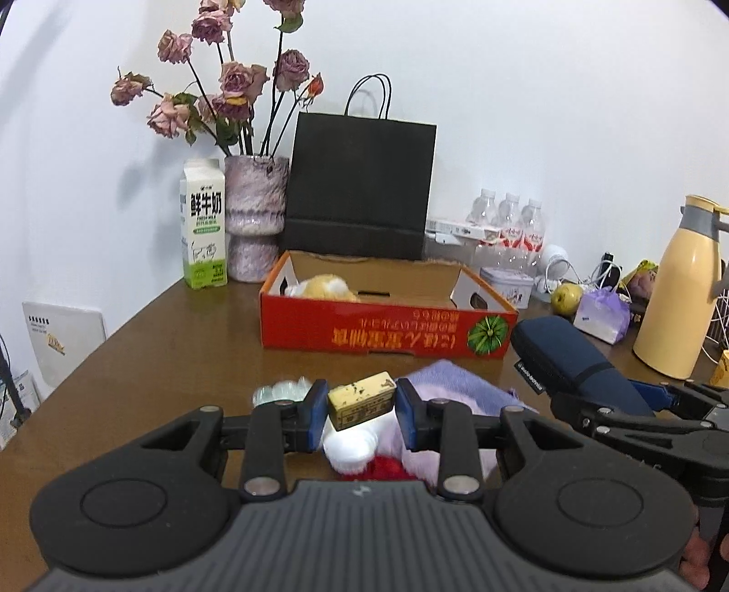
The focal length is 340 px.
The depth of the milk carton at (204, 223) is 54.3 centimetres.
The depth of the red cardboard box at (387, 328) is 40.7 centimetres.
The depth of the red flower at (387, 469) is 20.3 centimetres.
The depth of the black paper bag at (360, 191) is 58.5 centimetres.
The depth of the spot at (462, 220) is 72.1 centimetres.
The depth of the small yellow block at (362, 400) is 13.6 centimetres.
